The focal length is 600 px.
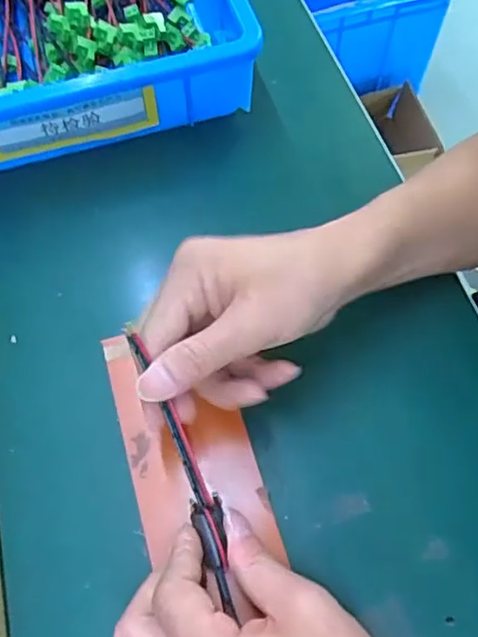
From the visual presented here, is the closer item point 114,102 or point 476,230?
point 476,230

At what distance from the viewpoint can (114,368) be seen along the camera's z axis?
38.6cm

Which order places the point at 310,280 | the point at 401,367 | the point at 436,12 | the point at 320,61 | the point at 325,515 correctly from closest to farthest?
the point at 310,280 < the point at 325,515 < the point at 401,367 < the point at 320,61 < the point at 436,12

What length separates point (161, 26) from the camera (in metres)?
0.470

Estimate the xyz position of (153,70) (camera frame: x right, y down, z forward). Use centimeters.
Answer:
(-5.9, -16.9, 40.3)

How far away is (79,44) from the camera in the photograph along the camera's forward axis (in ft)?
1.511

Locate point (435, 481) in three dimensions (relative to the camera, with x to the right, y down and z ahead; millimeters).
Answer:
(116, 96, 362)

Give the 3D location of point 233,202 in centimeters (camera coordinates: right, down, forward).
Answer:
(-0.5, -9.2, 47.5)

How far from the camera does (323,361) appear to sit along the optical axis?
1.311 feet

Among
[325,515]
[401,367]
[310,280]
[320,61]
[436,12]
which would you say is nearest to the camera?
[310,280]

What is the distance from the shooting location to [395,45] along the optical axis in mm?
1007

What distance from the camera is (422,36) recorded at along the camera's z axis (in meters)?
0.998

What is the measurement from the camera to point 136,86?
413 mm

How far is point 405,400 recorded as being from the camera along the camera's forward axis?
38.8 centimetres

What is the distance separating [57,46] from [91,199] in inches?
5.28

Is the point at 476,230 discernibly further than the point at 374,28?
No

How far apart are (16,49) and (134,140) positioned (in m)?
0.149

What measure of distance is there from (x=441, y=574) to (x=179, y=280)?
8.55 inches

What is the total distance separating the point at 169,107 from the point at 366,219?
0.627ft

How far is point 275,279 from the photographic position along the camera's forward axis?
1.021ft

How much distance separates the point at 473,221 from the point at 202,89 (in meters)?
0.210

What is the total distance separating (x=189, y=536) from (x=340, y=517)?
0.302 ft

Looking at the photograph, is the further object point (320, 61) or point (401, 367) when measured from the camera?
point (320, 61)
